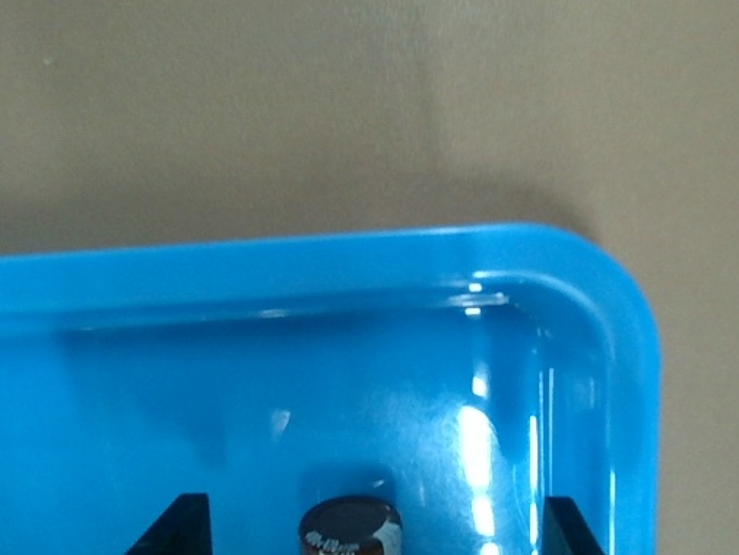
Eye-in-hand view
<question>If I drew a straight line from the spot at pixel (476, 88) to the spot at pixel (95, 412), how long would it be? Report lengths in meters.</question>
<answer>0.148 meters</answer>
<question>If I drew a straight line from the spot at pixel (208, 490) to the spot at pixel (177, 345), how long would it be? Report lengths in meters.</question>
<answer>0.047 meters</answer>
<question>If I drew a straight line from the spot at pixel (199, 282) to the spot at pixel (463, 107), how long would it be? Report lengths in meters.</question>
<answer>0.085 meters</answer>
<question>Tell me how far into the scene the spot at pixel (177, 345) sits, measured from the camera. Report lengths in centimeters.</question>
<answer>17.1 centimeters</answer>
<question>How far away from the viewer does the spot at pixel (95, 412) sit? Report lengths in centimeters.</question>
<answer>17.6 centimeters</answer>
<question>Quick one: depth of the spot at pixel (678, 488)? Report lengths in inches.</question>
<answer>6.7 inches</answer>
